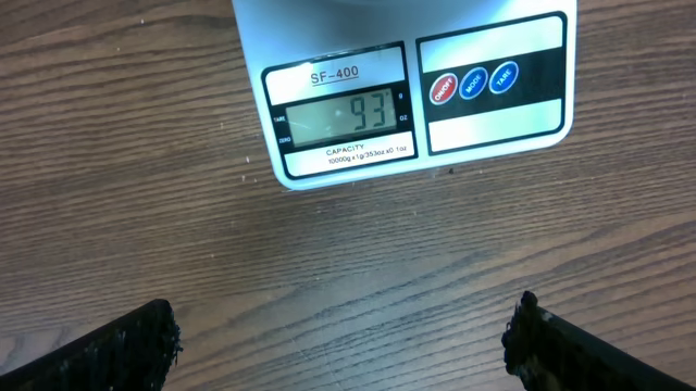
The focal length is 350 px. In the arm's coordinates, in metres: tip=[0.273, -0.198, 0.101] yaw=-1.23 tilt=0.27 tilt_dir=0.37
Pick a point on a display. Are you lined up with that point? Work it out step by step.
Display: at (353, 114)
Going straight down, the gripper lands at: (349, 219)
Offset right in the image ≈ 0.001 m
Offset up in the image ≈ 0.058 m
Image right, in the arm's axes = (cos(yaw), sin(yaw)) = (cos(-1.23), sin(-1.23)) = (0.334, -0.942)
Image up, in the arm's axes = (-sin(yaw), cos(yaw)) = (0.942, 0.334)
Move = offset right · image right + offset up · image up = 0.001 · (0.334, -0.942) + 0.058 · (0.942, 0.334) = (0.055, 0.018) m
Goal = tip + move = (0.273, -0.198) + (0.055, 0.018) = (0.328, -0.180) m
Distance to move = √(0.055² + 0.018²) = 0.058 m
Lined up (within 0.02 m)? 0.058 ≥ 0.02, so no
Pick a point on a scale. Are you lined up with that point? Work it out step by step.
Scale: at (405, 86)
Going straight down, the gripper lands at: (349, 219)
Offset right in the image ≈ 0.025 m
Offset up in the image ≈ 0.072 m
Image right, in the arm's axes = (cos(yaw), sin(yaw)) = (cos(-1.23), sin(-1.23)) = (0.334, -0.942)
Image up, in the arm's axes = (-sin(yaw), cos(yaw)) = (0.942, 0.334)
Move = offset right · image right + offset up · image up = 0.025 · (0.334, -0.942) + 0.072 · (0.942, 0.334) = (0.076, 0.000) m
Goal = tip + move = (0.273, -0.198) + (0.076, 0.000) = (0.349, -0.198) m
Distance to move = √(0.076² + 0.000²) = 0.076 m
Lined up (within 0.02 m)? 0.076 ≥ 0.02, so no
